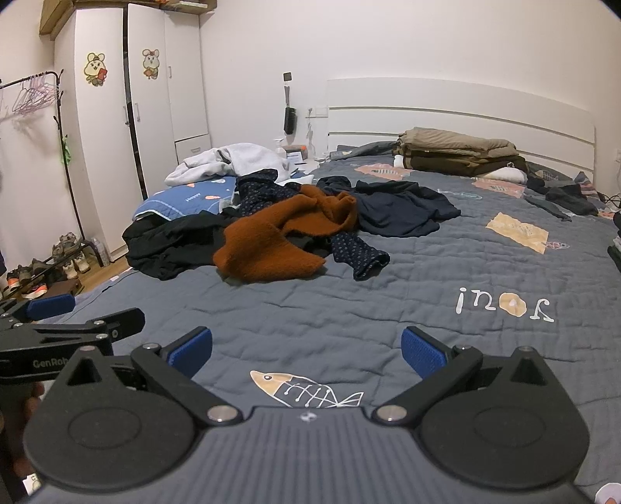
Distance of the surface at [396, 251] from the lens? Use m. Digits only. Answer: 0.58
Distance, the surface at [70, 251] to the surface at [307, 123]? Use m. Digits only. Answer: 1.83
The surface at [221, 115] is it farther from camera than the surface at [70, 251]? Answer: yep
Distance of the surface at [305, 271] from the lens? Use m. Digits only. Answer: 0.51
